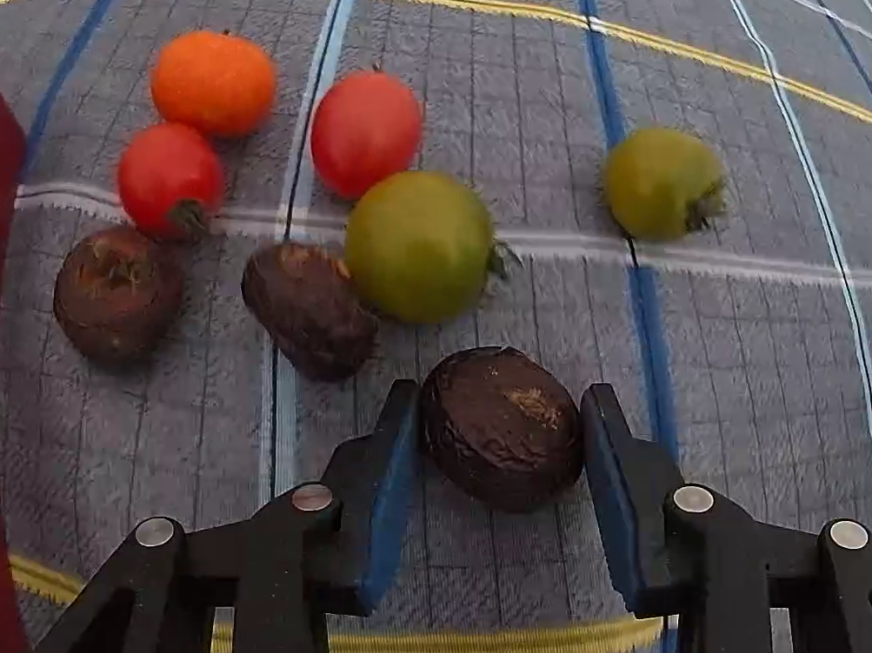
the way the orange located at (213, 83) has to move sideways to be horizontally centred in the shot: right.
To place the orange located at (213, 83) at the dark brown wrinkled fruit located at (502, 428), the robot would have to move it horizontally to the right in the image.
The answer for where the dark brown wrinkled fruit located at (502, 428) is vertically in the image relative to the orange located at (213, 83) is down.
